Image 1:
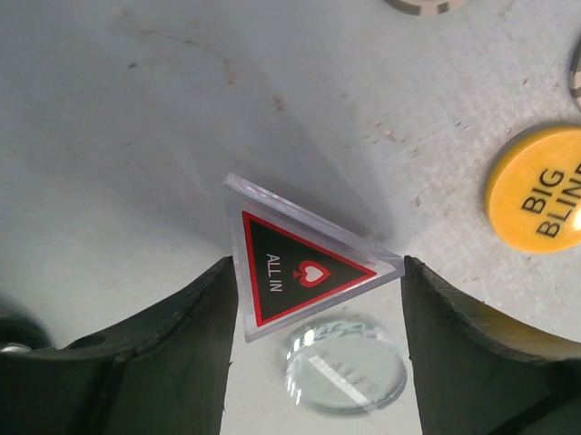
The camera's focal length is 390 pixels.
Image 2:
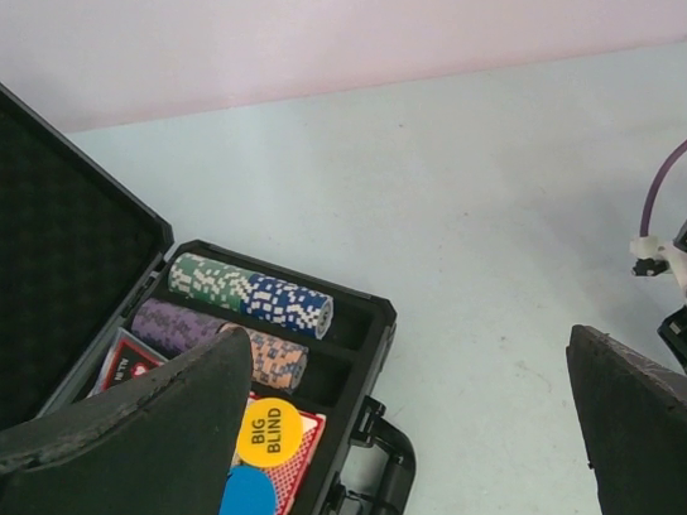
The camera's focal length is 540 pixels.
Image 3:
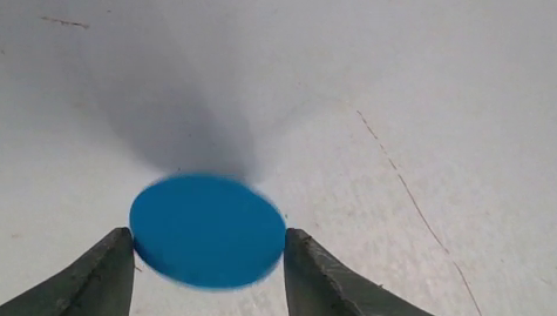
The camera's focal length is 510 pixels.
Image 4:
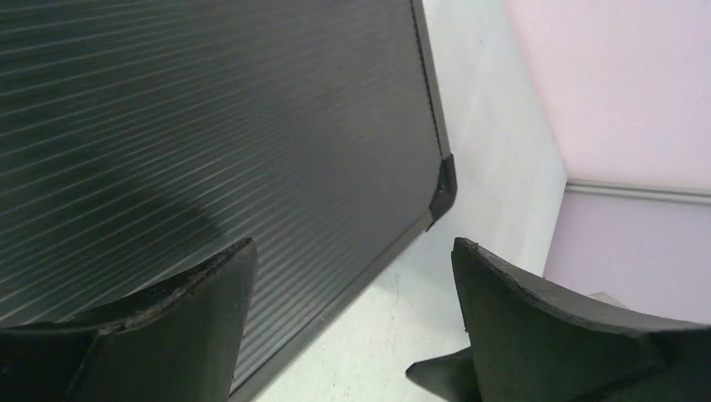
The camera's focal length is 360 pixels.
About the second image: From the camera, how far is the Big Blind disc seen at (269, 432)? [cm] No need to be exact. 39 cm
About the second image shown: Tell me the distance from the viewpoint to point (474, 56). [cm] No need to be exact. 75 cm
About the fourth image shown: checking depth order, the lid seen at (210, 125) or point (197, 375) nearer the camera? Point (197, 375)
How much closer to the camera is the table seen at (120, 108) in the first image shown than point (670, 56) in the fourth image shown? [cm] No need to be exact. 39 cm
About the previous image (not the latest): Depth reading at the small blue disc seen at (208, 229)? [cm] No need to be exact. 15 cm
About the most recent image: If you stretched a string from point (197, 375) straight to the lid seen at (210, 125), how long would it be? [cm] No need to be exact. 9 cm
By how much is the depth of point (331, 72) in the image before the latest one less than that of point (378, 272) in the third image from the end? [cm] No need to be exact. 38 cm
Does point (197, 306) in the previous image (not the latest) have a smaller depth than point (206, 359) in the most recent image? No
